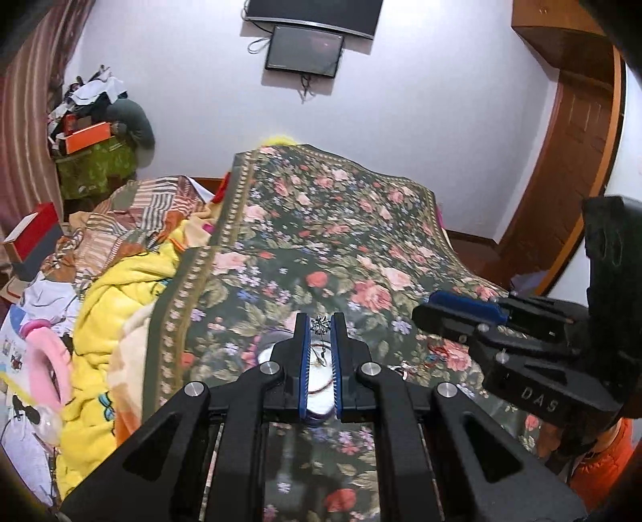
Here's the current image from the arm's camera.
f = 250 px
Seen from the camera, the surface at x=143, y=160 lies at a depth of 1.255 meters.
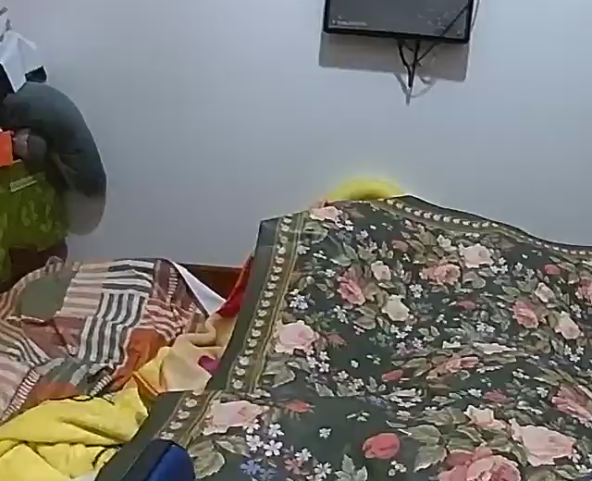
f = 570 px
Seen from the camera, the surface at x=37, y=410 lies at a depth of 0.509 meters.
